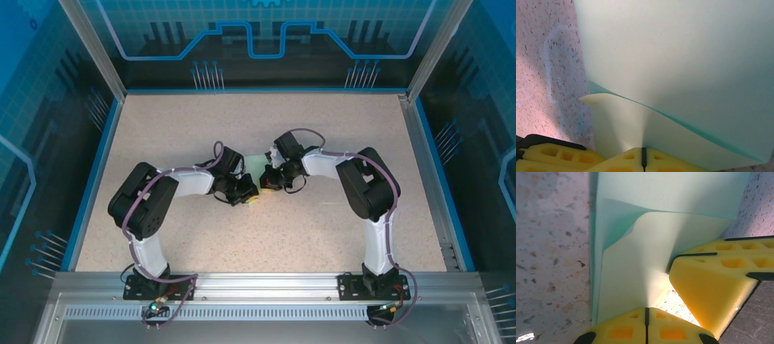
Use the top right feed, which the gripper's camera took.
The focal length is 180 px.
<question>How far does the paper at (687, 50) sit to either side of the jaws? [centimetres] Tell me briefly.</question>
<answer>Approximately 1.5cm to the right.</answer>
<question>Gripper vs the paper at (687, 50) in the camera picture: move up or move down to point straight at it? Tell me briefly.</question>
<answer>Move the hand up.</answer>
